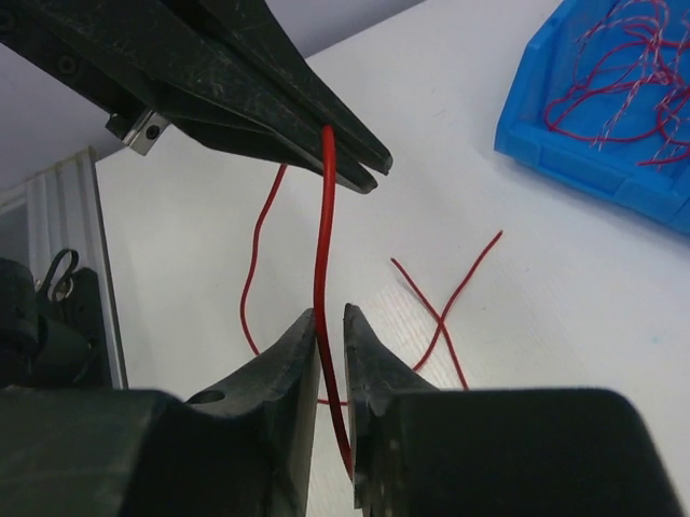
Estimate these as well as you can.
point [283, 480] depth from viewpoint: 0.069 metres
more distant: point [458, 128] or point [321, 127]: Point [458, 128]
estimated 3D distance, point [660, 252] to point [122, 271]: 0.508 metres
point [650, 30] depth value: 0.433 metres
camera depth of point [660, 252]: 0.345 metres
estimated depth of point [468, 193]: 0.407 metres
real distance point [283, 480] to point [458, 128]: 0.432 metres
est. distance point [321, 127] to point [468, 193]: 0.296 metres
